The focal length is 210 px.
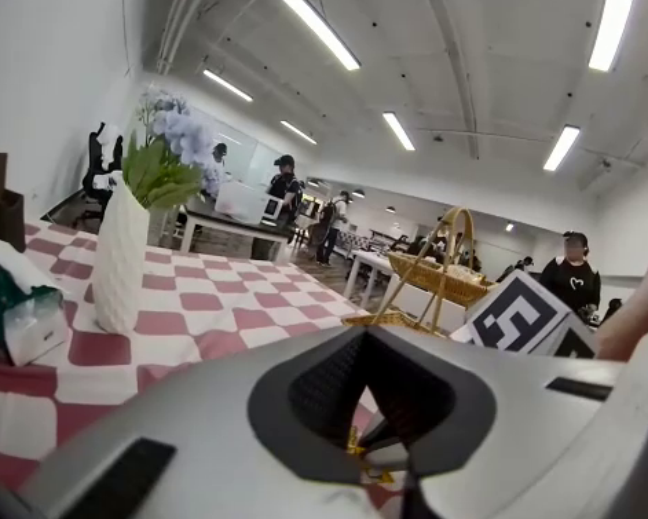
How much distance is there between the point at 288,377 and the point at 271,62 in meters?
5.024

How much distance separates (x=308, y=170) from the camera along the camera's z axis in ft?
19.504

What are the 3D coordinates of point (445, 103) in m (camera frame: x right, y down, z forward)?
(1.996, -2.587, 2.475)

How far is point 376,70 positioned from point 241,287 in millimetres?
3733

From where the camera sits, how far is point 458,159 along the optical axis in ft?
11.615

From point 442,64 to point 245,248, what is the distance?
4093 mm

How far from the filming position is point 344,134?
527.0 centimetres

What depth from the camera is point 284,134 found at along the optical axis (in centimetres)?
506.7

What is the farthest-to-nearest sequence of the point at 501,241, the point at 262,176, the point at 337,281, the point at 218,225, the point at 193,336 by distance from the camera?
the point at 262,176 → the point at 501,241 → the point at 337,281 → the point at 218,225 → the point at 193,336

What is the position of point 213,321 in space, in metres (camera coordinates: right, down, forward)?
(-0.201, 0.116, 0.368)

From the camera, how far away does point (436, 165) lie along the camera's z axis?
385.7 cm

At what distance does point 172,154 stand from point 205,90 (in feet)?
17.770

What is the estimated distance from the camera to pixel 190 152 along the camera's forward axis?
218mm

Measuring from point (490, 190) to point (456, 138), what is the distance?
1322 millimetres

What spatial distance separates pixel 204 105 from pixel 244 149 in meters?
1.414

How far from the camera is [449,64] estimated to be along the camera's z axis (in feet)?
5.409

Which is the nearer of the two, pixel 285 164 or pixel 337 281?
pixel 285 164

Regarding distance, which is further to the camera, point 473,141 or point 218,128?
point 218,128

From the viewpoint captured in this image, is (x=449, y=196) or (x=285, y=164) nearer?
(x=285, y=164)

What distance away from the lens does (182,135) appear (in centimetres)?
20.5

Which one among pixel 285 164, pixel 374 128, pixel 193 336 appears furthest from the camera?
pixel 374 128

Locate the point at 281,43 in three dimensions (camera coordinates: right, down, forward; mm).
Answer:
(-909, -3592, 2383)

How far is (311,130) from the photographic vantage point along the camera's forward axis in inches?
213.04
